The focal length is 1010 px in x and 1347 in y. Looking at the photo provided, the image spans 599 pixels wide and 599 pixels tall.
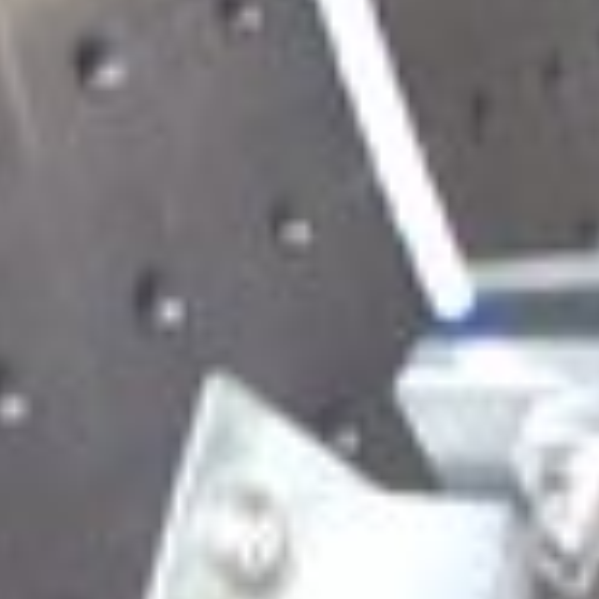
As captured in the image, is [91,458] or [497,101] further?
[497,101]

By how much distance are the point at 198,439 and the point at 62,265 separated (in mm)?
25

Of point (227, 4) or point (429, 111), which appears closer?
point (227, 4)

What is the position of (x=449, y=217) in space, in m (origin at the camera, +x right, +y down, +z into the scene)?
(0.025, -0.011, 0.171)

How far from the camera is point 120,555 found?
0.416ft

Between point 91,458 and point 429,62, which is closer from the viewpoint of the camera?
point 91,458

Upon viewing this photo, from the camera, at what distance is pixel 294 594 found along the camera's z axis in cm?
14.1

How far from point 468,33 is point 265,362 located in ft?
0.21

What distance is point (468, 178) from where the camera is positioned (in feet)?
0.57

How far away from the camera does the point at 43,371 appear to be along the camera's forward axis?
4.77 inches

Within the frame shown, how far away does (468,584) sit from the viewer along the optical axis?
0.14 metres

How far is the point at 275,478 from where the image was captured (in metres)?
0.14

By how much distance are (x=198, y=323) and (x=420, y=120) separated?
0.05 m

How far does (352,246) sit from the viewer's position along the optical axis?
156 mm

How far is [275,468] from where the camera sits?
140 mm

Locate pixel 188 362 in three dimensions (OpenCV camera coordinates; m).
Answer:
(-0.015, 0.006, 0.135)

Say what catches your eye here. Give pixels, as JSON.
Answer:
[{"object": "cable", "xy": [352, 4]}]

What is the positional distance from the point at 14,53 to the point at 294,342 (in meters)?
0.05
